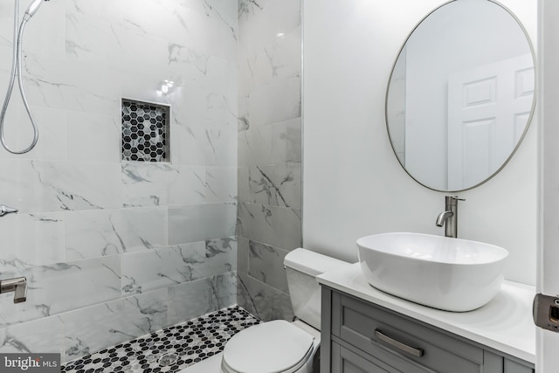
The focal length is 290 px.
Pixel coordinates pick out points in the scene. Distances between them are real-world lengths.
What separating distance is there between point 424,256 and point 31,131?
2114 mm

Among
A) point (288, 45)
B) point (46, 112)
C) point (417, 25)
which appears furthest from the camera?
point (288, 45)

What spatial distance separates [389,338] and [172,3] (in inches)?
96.1

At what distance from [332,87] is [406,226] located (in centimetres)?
88

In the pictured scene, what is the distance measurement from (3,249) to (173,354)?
114 cm

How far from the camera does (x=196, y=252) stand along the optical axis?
7.55 ft

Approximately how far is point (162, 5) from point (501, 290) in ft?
8.27

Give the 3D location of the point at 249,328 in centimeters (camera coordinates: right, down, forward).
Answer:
(-16, 74, 152)

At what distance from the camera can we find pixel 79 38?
178 cm

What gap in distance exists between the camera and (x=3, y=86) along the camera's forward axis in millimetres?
1578

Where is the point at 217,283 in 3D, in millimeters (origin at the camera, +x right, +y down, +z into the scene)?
(-511, 804, 2434)

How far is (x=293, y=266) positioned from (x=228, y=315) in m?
1.08

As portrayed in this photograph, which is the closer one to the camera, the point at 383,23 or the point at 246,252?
the point at 383,23

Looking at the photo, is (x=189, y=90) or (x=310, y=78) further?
(x=189, y=90)

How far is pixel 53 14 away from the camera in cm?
170

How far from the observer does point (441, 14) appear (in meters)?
1.22

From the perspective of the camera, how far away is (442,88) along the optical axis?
1.23 meters

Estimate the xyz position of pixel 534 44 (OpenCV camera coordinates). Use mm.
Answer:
(873, -488, 1007)

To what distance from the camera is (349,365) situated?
3.50ft

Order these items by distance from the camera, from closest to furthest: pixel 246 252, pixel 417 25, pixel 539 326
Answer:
pixel 539 326 < pixel 417 25 < pixel 246 252

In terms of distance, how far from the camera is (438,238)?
115cm

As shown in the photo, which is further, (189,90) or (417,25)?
(189,90)

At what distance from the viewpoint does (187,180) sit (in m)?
2.24
